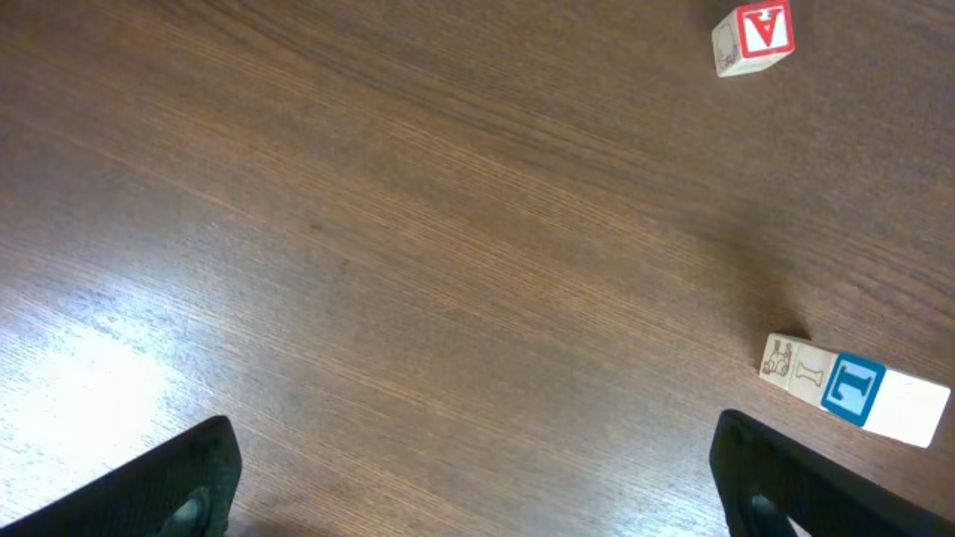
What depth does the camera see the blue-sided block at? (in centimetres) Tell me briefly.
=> Somewhere near 23 centimetres.
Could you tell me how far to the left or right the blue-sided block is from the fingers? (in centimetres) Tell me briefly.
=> That's 18 centimetres right.
